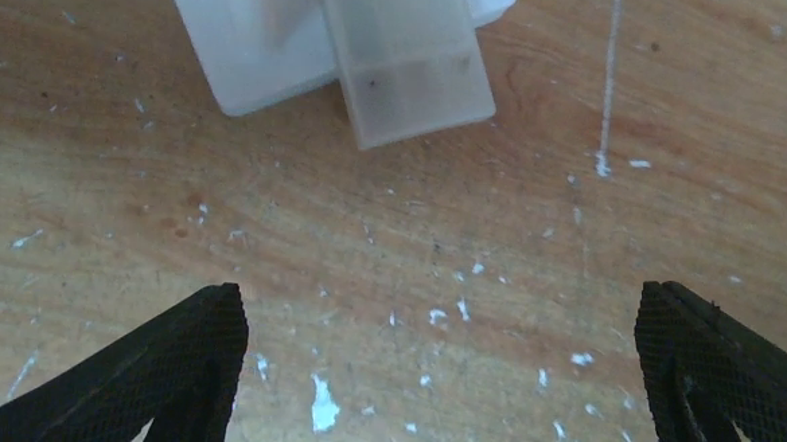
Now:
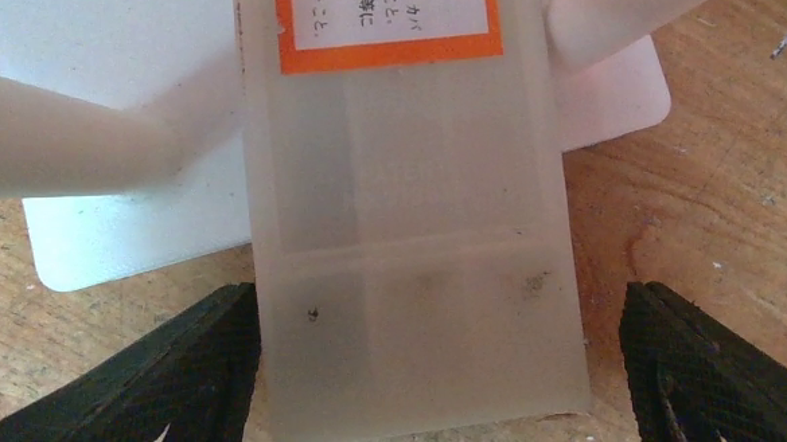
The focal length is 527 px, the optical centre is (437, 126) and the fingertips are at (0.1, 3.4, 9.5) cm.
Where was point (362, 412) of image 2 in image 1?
[398, 122]
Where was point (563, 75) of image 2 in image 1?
out of view
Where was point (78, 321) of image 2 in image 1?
[223, 140]
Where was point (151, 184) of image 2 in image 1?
[270, 52]
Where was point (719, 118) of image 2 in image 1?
[545, 8]
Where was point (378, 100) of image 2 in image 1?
out of view
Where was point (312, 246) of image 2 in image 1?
[366, 56]
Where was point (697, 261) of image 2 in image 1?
[543, 80]
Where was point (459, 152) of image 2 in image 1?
[424, 11]
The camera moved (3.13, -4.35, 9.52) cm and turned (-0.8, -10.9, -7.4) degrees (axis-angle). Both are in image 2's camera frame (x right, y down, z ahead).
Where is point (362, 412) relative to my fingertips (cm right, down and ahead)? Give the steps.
Same point in image 1: (398, 122)
Lens distortion: small
Corrected for the turn = (398, 122) rotated by (0.8, 10.9, 7.4) degrees = (500, 116)
Disparity in y = 116 - 412 = -296 px
Pixels from centre = 116 - 126 = -10 px
Depth = (focal length × move down - pixels from centre × move ahead) / disparity = (527 × (-4.35) - (-10) × 9.52) / (-296) = (-2292.45 - (-95.2)) / (-296) = -2197.25 / (-296) = 7.4 cm
Right of the camera = (x - centre x) × depth / focal length = (362 - 437) × 7.4 / 527 = -1.1 cm
Down from the camera = (y - centre y) × depth / focal length = (412 - 126) × 7.4 / 527 = 4.0 cm
Offset = (right, down, depth) - fingertips = (-1.1, 4.0, 7.4) - (0.1, 3.4, 9.5) = (-1.2, 0.6, -2.1) cm
Would closing now pinch that exact spot? yes
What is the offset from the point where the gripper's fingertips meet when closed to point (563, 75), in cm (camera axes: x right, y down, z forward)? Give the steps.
Same point in image 1: out of view, so can't triangulate
Depth by eye ≈ 9.9 cm
Right of the camera = (x - centre x) × depth / focal length = (563 - 437) × 9.9 / 527 = 2.4 cm
Down from the camera = (y - centre y) × depth / focal length = (75 - 126) × 9.9 / 527 = -1.0 cm
Offset = (right, down, depth) - fingertips = (2.4, -1.0, 9.9) - (0.1, 3.4, 9.5) = (2.3, -4.4, 0.4) cm
Would closing now pinch that exact spot? no
